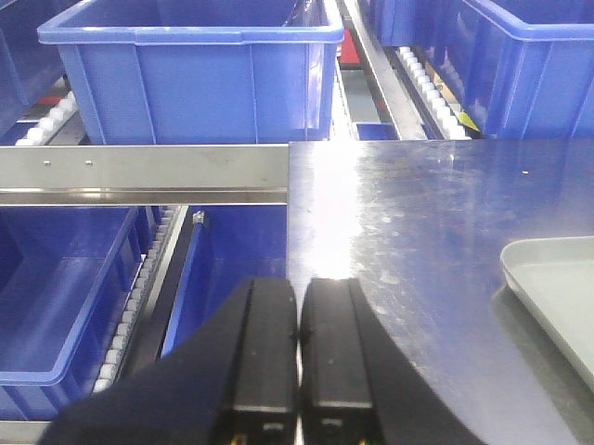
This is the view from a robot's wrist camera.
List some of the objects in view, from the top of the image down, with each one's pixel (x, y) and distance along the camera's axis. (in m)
1. blue plastic bin: [394, 22], 0.914 m
2. blue plastic bin: [524, 69], 0.554 m
3. blue plastic bin: [140, 71], 0.545 m
4. blue plastic bin: [235, 243], 1.141 m
5. blue plastic bin: [67, 274], 1.136 m
6. gray plastic tray: [553, 278], 0.332 m

